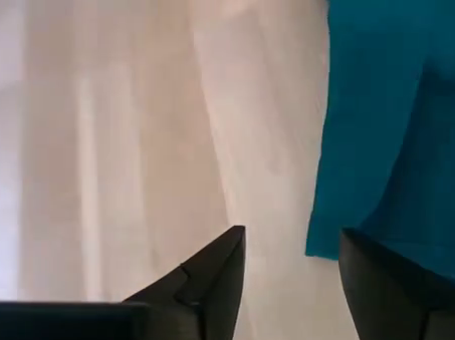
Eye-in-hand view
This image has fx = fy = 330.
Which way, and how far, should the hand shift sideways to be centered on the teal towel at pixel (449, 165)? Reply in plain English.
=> 8.2 centimetres to the right to line up with the teal towel.
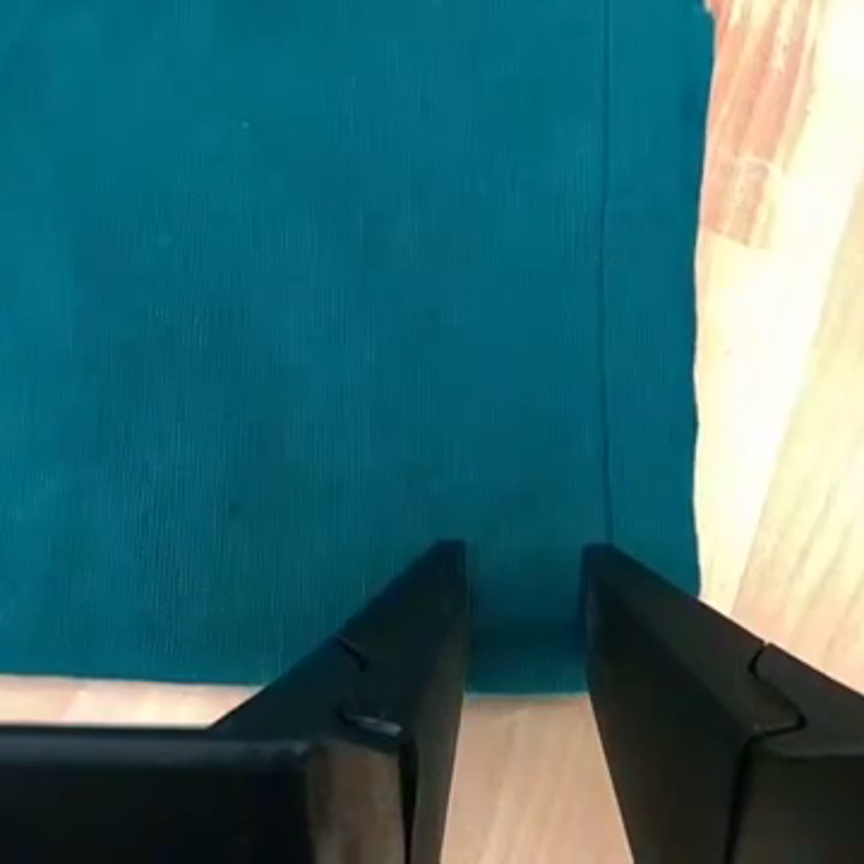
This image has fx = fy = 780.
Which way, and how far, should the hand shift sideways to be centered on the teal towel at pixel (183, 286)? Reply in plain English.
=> 4.9 centimetres to the left to line up with the teal towel.
